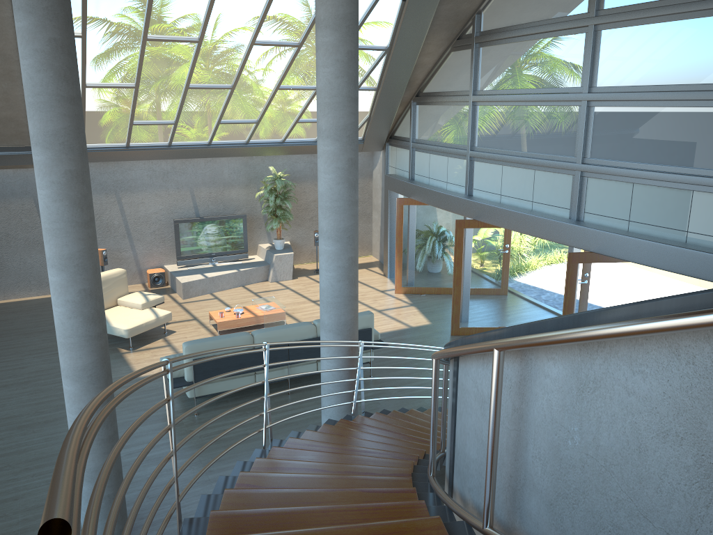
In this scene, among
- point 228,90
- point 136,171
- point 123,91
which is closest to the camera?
point 123,91

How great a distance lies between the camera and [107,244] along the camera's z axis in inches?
508

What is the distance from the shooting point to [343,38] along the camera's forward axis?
17.4ft

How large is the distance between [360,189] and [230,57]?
633 cm

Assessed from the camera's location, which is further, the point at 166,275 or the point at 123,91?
the point at 166,275

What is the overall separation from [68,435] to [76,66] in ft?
14.7

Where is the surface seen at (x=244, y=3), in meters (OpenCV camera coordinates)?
(-1.49, -3.51, 8.21)

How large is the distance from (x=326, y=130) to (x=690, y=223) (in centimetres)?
424

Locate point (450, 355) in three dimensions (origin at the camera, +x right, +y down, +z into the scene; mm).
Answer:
(409, 385, 2696)

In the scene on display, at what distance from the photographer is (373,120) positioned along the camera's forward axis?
12.6m

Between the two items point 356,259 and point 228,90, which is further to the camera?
point 228,90

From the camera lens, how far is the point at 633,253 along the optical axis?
7.17m

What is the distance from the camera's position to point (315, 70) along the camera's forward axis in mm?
10293

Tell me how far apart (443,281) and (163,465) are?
34.8 ft

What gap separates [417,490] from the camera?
132 inches

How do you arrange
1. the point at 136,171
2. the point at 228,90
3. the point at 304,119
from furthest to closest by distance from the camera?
the point at 136,171 → the point at 304,119 → the point at 228,90

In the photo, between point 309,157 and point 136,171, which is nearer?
point 136,171

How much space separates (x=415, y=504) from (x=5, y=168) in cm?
1133

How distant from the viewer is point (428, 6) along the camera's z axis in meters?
9.08

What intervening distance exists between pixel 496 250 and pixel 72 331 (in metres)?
6.94

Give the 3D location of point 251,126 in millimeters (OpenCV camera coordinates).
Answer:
(-2009, -2703, 11835)

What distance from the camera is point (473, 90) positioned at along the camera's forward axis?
394 inches

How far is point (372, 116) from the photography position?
12.4 m
